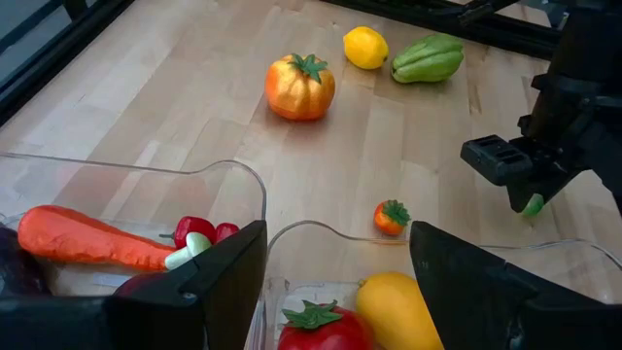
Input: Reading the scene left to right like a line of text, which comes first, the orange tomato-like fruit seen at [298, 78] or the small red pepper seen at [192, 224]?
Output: the small red pepper
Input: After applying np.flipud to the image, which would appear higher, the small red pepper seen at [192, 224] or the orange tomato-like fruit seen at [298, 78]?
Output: the small red pepper
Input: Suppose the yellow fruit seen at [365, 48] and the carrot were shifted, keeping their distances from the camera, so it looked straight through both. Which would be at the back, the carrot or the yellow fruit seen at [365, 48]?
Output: the yellow fruit
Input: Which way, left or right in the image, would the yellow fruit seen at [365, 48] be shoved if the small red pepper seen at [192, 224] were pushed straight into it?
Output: right
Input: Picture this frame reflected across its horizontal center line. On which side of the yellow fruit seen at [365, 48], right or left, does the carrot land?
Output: left
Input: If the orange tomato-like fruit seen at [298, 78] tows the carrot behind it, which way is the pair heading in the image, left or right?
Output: right
